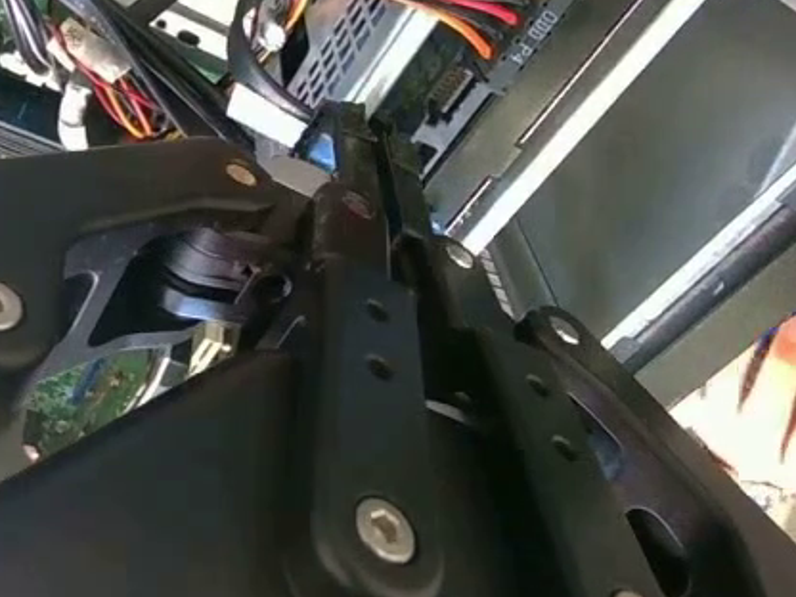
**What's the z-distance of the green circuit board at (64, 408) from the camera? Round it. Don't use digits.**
Forty centimetres

